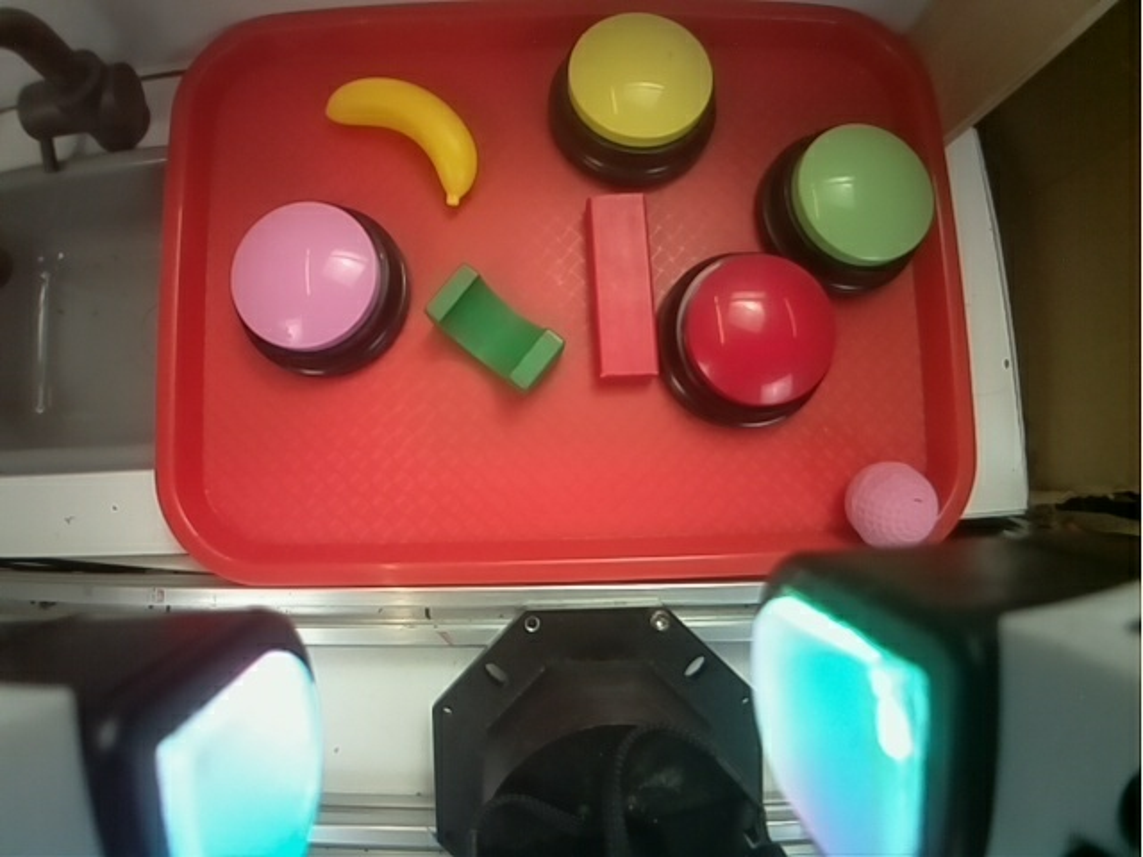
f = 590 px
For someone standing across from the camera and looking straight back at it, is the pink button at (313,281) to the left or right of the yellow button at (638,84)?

right

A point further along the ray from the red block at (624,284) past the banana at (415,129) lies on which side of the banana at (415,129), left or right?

left

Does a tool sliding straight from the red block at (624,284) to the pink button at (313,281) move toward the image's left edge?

yes

